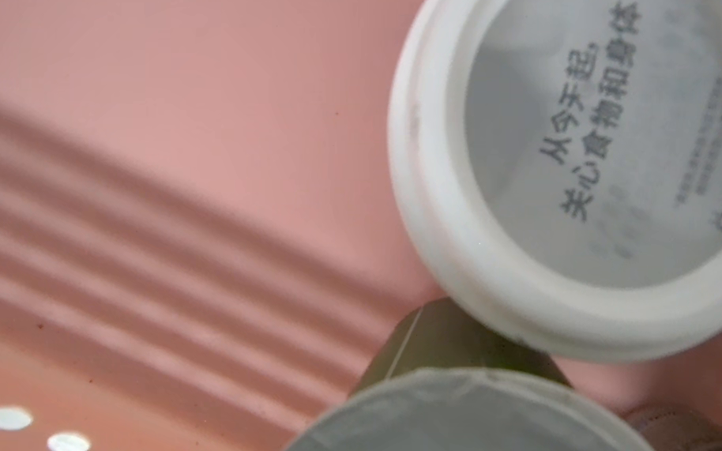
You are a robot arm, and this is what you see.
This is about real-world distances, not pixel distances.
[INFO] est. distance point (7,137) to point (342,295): 10.0 cm
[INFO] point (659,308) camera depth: 7.3 cm
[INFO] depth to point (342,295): 16.0 cm
